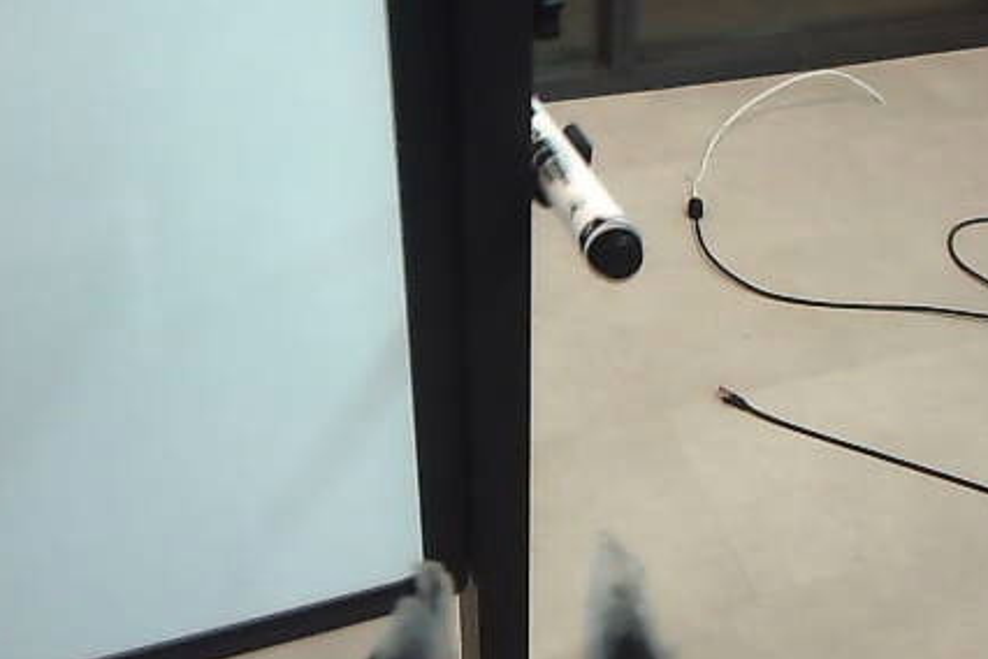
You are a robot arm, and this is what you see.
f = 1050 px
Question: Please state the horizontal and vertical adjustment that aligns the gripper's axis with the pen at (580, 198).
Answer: 0.006 m to the left; 0.067 m down

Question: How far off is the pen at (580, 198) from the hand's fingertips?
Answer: 0.191 m

